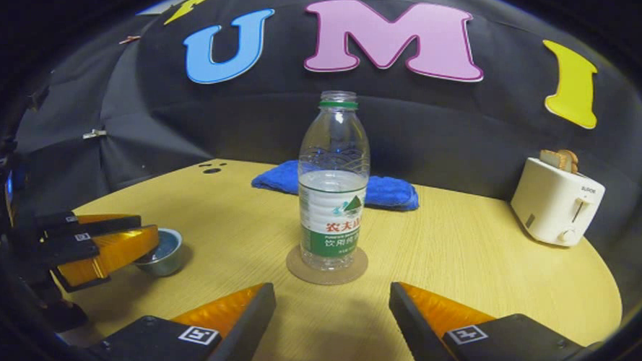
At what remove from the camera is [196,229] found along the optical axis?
32.6cm

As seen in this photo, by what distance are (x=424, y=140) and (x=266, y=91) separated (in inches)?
15.70

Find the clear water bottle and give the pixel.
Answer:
[333, 185]

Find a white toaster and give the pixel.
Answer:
(557, 211)

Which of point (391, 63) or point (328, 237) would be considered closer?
point (328, 237)

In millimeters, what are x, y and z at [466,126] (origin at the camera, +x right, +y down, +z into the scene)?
(307, -148, 437)

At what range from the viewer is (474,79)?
0.37m

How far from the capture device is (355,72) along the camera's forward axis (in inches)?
18.32

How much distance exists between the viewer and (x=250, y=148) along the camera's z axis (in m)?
0.67

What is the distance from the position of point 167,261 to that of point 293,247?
6.16 inches

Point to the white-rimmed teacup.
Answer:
(162, 258)

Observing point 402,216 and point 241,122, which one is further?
point 241,122

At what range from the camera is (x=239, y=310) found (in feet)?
0.32

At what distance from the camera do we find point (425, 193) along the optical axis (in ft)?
1.62

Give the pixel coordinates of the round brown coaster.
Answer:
(305, 271)

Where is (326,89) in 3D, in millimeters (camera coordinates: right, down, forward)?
(11, -238, 510)

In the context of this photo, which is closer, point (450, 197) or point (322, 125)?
point (322, 125)

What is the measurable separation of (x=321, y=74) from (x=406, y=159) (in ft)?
0.97

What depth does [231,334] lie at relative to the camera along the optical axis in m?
0.07

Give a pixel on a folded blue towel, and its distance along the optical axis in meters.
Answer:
[389,193], 0.409 meters

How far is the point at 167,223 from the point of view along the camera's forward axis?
0.34 meters

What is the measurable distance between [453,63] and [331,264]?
0.47 m
